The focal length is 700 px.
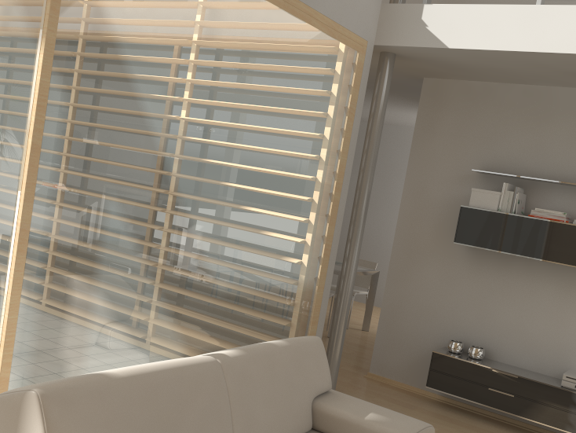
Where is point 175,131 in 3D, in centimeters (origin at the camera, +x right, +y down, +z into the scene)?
(-57, -43, 358)

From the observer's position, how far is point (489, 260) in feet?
18.7

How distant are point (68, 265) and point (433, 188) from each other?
367cm

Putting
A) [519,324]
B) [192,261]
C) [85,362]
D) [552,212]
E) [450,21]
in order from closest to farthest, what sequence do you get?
1. [85,362]
2. [192,261]
3. [450,21]
4. [552,212]
5. [519,324]

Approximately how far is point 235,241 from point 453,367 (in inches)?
93.7

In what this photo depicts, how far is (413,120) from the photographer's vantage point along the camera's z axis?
9.38 metres

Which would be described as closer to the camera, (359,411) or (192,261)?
(359,411)

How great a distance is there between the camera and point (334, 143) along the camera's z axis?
194 inches

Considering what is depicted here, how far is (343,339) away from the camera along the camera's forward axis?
5.44 m

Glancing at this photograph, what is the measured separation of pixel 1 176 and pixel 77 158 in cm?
36

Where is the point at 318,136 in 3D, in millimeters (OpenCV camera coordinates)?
(205, -540, 4738)

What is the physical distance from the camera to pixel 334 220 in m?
5.12

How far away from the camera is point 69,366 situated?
3.24m

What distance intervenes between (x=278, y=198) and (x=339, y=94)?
94cm

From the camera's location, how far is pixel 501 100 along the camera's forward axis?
573cm

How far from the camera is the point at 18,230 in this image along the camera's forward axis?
2.91m

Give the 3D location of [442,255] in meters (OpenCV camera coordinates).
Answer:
(1.32, 0.33, 5.93)

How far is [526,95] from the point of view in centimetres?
563

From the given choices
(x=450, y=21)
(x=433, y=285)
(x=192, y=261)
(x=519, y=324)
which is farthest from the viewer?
(x=433, y=285)

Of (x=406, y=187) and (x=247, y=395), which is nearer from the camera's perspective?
(x=247, y=395)

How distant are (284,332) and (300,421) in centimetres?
157

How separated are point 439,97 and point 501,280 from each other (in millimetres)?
1651

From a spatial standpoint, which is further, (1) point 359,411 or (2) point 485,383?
(2) point 485,383
